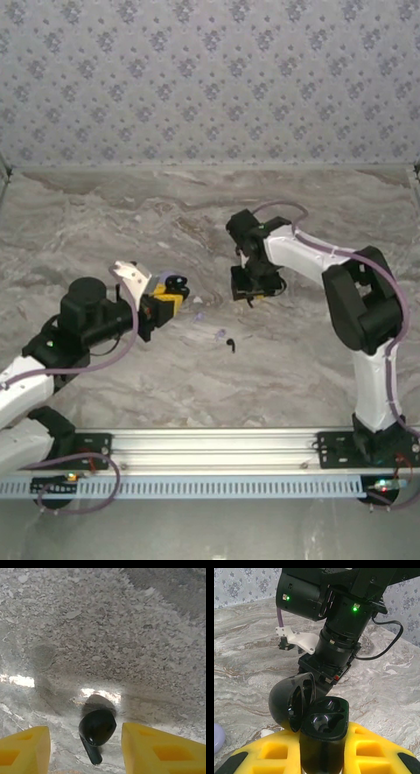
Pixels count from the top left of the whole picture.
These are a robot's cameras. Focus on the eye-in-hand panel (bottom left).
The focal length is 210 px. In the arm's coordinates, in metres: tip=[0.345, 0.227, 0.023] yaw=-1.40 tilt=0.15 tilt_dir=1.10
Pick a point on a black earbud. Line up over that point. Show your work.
Black earbud: at (97, 729)
Going straight down, the gripper lands at: (85, 733)
Error right in the picture ~ 0.005 m
Error up in the picture ~ 0.002 m
Picture right, in the arm's axes = (cos(yaw), sin(yaw)) = (cos(-1.40), sin(-1.40)) = (0.170, -0.985)
Picture up, in the arm's axes = (-sin(yaw), cos(yaw)) = (0.985, 0.170)
Move = error right * picture right + error up * picture up = 0.005 * (0.170, -0.985) + 0.002 * (0.985, 0.170) = (0.003, -0.005) m
New position = tip + move = (0.345, 0.227) + (0.003, -0.005) = (0.348, 0.222) m
Distance to move = sqrt(0.003**2 + (-0.005)**2) = 0.006 m
Lined up before moving (within 0.02 m)? 0.006 < 0.02, so yes
